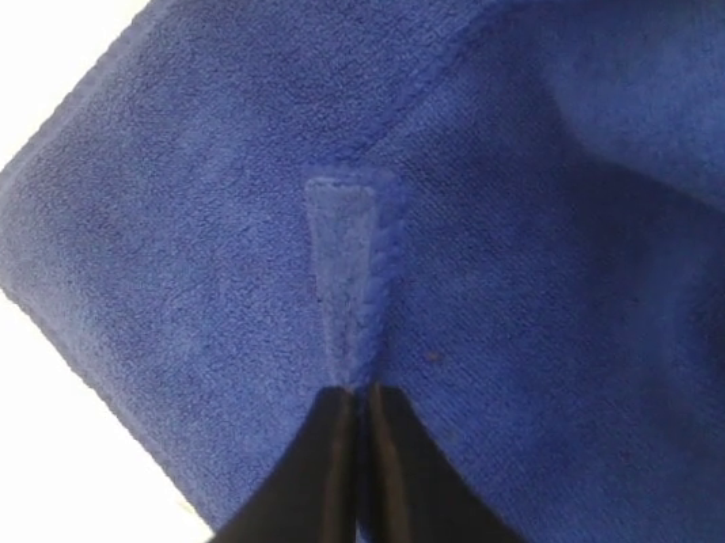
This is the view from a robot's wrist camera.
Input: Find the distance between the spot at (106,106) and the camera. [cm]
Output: It's about 17.6 cm away.
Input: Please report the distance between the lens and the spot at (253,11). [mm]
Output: 163 mm or so.
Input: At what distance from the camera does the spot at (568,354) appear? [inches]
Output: Around 6.0 in.
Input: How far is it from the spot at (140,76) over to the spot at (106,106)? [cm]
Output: About 1.3 cm, straight-line.
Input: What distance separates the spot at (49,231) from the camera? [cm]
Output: Depth: 18.3 cm.
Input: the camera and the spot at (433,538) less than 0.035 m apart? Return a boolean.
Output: false
